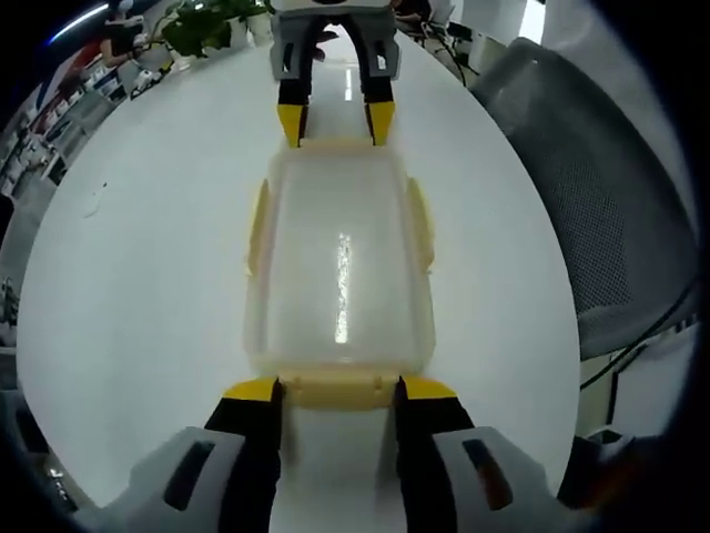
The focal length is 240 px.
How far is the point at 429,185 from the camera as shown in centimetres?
17.7

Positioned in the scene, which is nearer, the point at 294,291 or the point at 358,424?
the point at 358,424

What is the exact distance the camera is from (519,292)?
5.62 inches

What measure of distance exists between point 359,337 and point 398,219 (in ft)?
0.283

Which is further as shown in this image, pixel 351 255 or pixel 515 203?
pixel 515 203

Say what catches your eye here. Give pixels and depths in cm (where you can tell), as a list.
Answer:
- near-end yellow latch [338,390]: 10.7 cm
- white table [144,288]

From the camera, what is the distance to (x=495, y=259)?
0.501ft

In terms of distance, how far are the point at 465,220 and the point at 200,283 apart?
204 mm

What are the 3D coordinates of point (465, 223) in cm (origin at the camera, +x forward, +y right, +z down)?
(16.4, 9.0, -3.5)

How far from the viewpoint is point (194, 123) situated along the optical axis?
0.757ft

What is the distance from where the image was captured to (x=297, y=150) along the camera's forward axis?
0.626ft

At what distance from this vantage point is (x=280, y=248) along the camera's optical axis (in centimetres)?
15.4

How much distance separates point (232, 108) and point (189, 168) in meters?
0.122

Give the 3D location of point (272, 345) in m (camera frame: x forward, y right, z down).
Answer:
(0.130, -0.046, 0.046)

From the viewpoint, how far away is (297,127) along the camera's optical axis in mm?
162

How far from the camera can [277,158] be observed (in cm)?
18.7

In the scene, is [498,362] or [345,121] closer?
[498,362]

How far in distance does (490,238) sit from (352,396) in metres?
0.151
